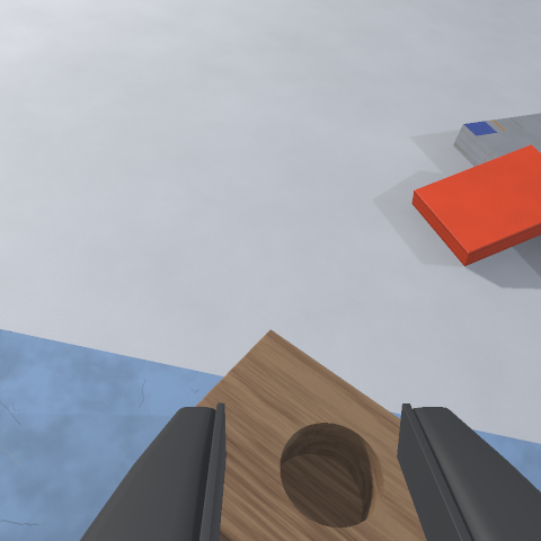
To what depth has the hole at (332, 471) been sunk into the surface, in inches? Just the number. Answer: 0.8
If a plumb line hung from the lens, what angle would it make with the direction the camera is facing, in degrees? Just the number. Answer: 43
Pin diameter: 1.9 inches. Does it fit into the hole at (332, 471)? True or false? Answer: False.
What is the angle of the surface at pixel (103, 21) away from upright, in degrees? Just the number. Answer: 90
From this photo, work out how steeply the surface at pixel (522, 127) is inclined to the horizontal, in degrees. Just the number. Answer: 0
